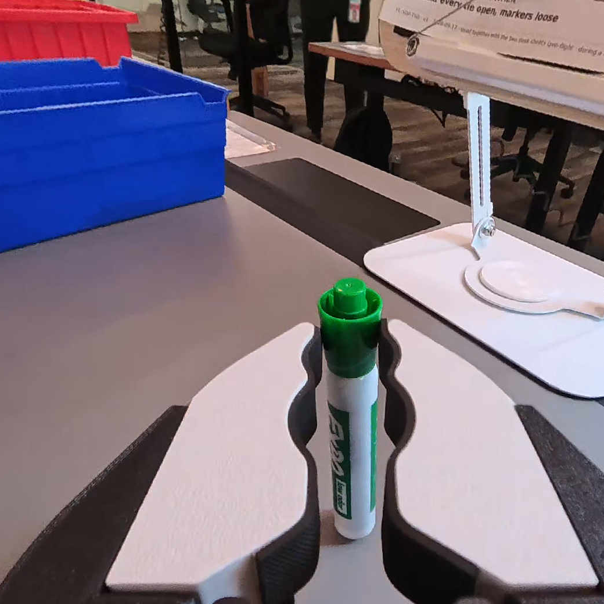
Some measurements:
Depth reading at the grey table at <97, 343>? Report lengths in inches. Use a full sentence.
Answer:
From the lens, the grey table at <97, 343> is about 12.4 inches away.
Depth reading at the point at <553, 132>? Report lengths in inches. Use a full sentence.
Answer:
From the lens, the point at <553, 132> is about 69.6 inches away.
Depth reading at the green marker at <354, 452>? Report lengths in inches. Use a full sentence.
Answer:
From the lens, the green marker at <354, 452> is about 6.3 inches away.
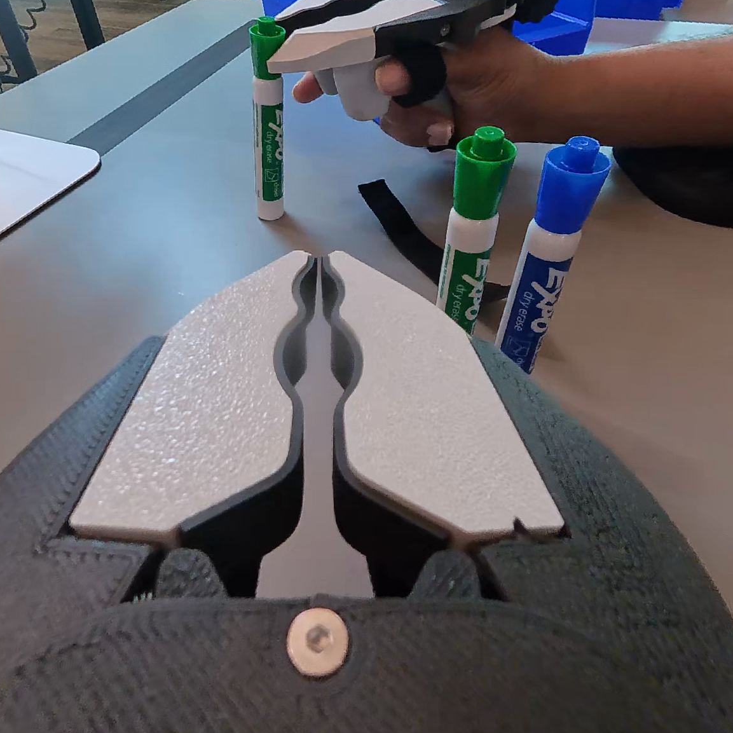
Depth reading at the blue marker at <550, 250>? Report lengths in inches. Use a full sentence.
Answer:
From the lens, the blue marker at <550, 250> is about 6.8 inches away.
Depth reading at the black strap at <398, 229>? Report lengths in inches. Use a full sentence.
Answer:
From the lens, the black strap at <398, 229> is about 12.3 inches away.
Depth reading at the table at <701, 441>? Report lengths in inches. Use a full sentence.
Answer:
From the lens, the table at <701, 441> is about 9.2 inches away.
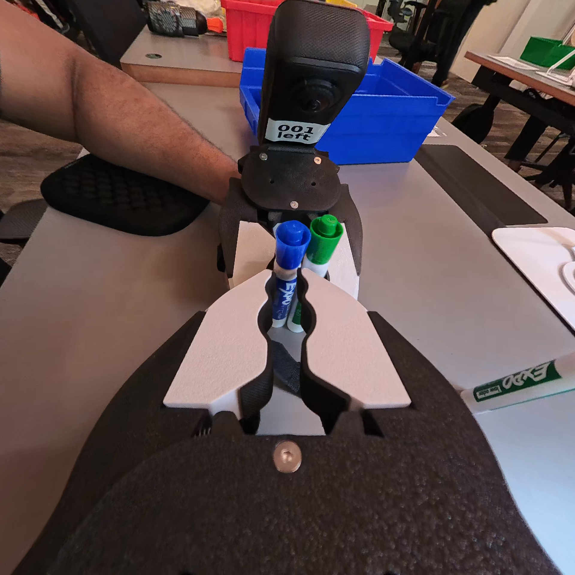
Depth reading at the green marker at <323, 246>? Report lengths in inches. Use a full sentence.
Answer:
From the lens, the green marker at <323, 246> is about 5.0 inches away.
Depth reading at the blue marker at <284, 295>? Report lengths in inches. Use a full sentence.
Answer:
From the lens, the blue marker at <284, 295> is about 6.3 inches away.
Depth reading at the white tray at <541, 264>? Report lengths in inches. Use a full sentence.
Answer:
From the lens, the white tray at <541, 264> is about 12.2 inches away.
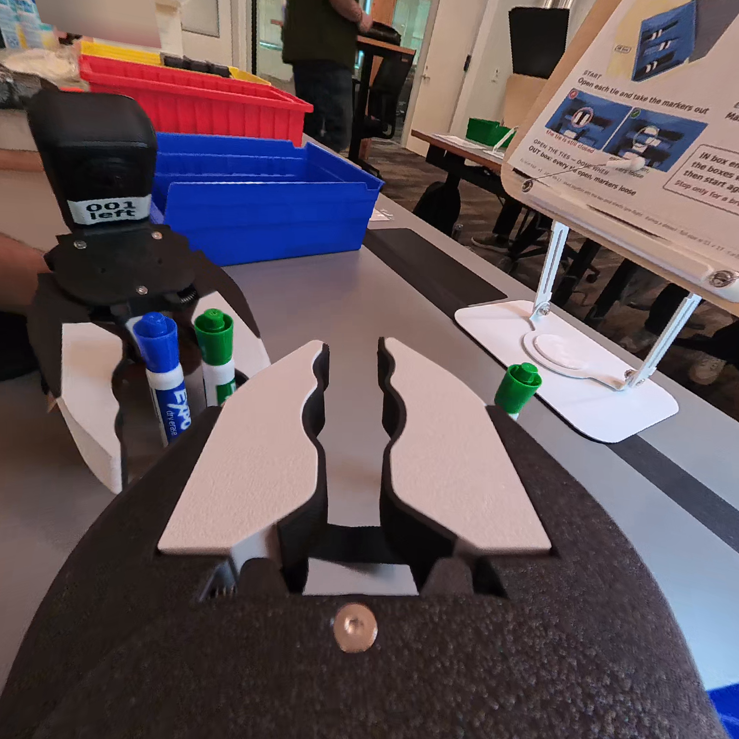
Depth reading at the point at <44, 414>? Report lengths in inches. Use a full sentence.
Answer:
From the lens, the point at <44, 414> is about 9.9 inches away.
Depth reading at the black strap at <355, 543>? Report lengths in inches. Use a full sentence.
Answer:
From the lens, the black strap at <355, 543> is about 8.9 inches away.
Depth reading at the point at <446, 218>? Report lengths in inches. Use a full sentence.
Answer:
From the lens, the point at <446, 218> is about 103.9 inches away.
